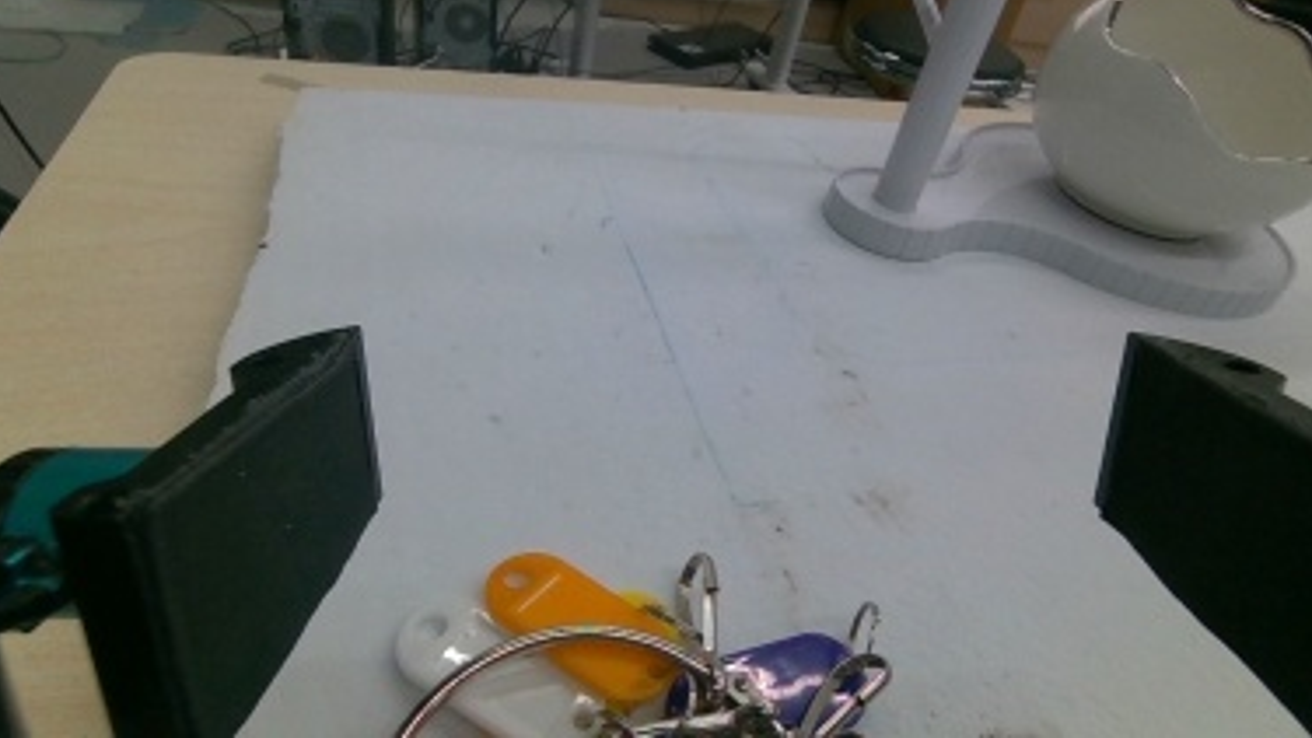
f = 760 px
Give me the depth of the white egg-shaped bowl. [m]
0.312 metres.
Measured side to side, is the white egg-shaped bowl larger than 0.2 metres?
No.
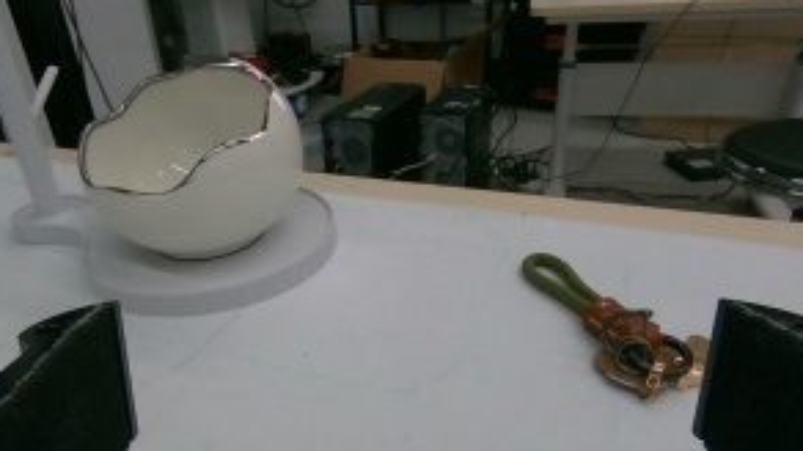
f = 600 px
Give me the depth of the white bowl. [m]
0.316 metres.
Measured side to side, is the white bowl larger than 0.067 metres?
Yes.
